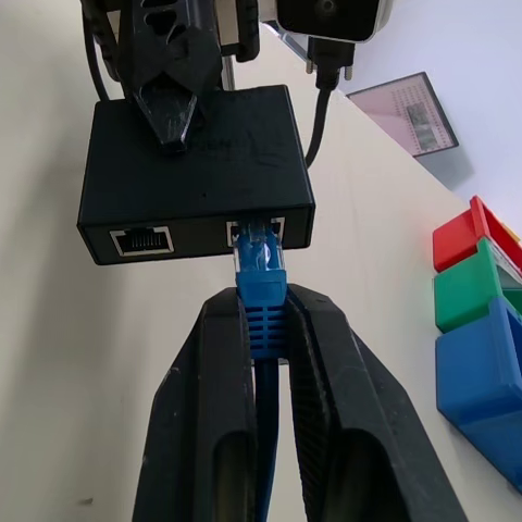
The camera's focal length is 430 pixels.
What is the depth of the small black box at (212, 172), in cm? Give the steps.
Physical size ≈ 5.7 cm
Edge pixels: (84, 184), (305, 165)
Size in the image = √((305 − 84)² + (184 − 165)²) = 222 px
Depth = focal length × physical size / size in the image = 430 × 5.7 / 222 = 11.0 cm
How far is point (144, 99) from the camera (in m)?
0.12
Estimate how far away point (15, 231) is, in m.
0.22
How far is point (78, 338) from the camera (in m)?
0.21
